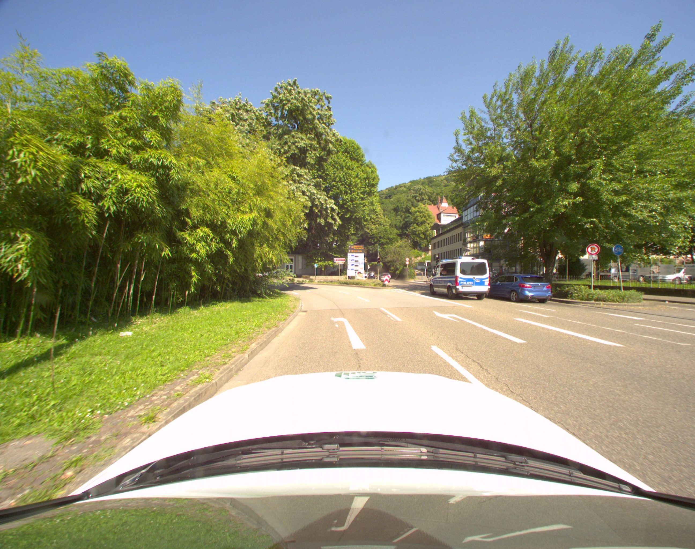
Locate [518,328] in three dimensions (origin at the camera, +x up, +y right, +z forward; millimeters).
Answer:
(-1423, 4317, 6738)

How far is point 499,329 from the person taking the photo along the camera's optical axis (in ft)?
22.0

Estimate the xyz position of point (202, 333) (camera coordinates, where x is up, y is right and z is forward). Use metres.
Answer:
(-1.32, -3.32, 5.77)

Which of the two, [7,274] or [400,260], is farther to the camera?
[400,260]

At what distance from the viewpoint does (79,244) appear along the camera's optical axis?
504cm

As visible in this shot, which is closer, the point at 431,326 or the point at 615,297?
the point at 431,326

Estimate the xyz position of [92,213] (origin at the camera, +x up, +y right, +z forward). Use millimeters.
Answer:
(1055, -4672, 4679)

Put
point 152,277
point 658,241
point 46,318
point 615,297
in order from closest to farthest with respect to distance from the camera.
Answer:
point 46,318
point 152,277
point 615,297
point 658,241

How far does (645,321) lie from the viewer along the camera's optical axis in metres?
8.35

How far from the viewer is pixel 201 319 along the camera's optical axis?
24.3 ft

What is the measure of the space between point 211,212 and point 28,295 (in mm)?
4589

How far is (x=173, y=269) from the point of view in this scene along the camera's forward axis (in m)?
8.46

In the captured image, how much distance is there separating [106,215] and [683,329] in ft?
47.8

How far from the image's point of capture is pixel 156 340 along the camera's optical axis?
5.21 meters

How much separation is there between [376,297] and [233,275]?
8189 millimetres

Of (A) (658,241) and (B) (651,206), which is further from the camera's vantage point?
(A) (658,241)

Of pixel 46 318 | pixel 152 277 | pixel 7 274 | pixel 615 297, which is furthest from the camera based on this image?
pixel 615 297

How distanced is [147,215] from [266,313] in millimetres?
4196

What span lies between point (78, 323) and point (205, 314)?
10.5 feet

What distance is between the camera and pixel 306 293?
21.3m

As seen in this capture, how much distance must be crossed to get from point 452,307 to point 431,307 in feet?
2.75

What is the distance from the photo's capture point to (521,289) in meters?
14.9

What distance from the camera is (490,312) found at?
949 centimetres
